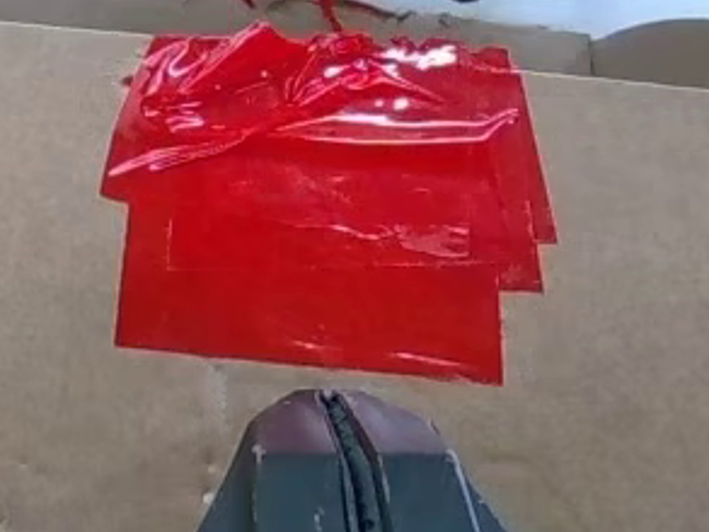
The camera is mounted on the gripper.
Do you know how wide the red tape seen at 339,201 is (inches)?
=> Looks like 2.2 in.
Tell me how far into the scene the red tape seen at 339,201 sits, measured from the camera. Measure in inches.
=> The camera is 4.7 in from the red tape seen at 339,201.
